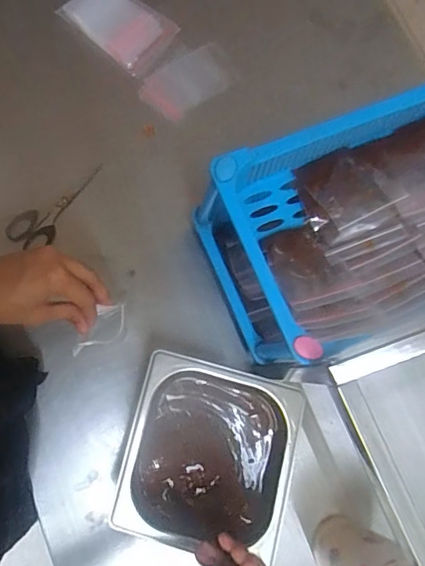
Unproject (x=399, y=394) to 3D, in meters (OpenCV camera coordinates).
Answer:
(0.220, 0.134, 0.636)

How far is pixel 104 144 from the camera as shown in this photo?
610mm

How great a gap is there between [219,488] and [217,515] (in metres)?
0.025

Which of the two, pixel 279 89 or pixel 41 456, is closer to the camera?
pixel 41 456

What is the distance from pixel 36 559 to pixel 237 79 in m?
1.370

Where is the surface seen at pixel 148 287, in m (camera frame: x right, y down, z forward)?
(-0.090, 0.002, 0.590)

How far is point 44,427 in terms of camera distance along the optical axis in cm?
54.5

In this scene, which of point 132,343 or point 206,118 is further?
point 206,118

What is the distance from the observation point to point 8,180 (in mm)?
589

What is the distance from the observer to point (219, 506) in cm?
48.9

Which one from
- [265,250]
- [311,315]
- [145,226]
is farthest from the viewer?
[145,226]

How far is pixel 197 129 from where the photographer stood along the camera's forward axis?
0.641 metres

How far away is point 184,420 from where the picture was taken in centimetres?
50.1

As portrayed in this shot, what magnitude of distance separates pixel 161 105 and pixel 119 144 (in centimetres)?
8.4

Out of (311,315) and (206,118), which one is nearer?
(311,315)

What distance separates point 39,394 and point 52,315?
21.7cm

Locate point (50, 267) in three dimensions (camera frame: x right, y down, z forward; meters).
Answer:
(-0.128, -0.014, 0.341)

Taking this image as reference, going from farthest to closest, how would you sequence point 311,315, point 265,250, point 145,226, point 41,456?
1. point 145,226
2. point 41,456
3. point 265,250
4. point 311,315

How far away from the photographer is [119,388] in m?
0.567

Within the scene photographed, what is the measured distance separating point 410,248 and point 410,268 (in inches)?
0.73

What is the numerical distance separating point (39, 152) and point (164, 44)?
0.232 metres

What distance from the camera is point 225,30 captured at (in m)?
0.658

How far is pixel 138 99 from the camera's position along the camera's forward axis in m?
0.625
